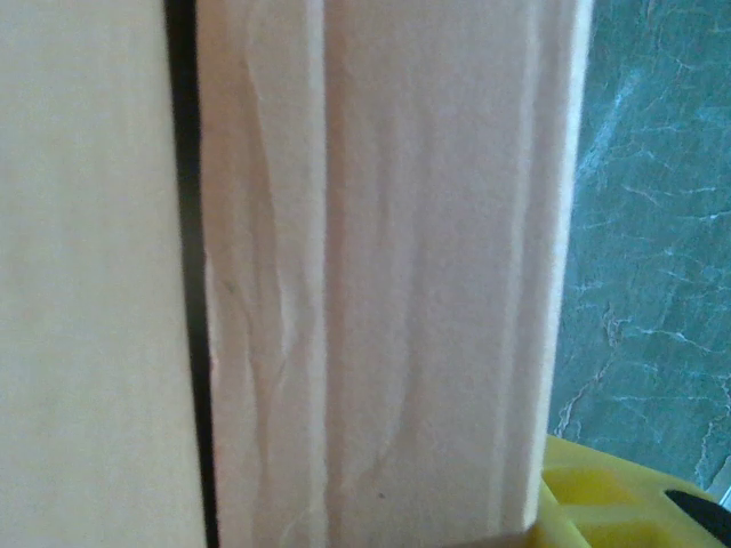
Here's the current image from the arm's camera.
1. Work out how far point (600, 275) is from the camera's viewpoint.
I'd estimate 155 millimeters.
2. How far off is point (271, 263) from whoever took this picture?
Looks like 50 millimeters.
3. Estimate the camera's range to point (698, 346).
The depth is 162 millimeters.
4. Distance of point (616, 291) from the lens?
I'd estimate 157 millimeters.
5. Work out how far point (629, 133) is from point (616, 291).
Close to 54 millimeters.
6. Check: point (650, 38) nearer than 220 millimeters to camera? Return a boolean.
True
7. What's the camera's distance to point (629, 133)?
Roughly 146 millimeters from the viewpoint.
